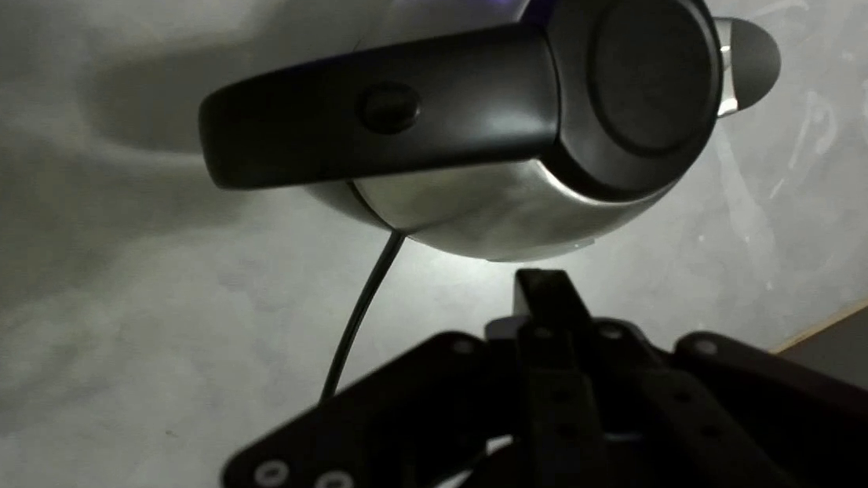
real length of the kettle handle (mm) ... 118
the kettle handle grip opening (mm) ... 36
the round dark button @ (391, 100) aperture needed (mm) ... 18
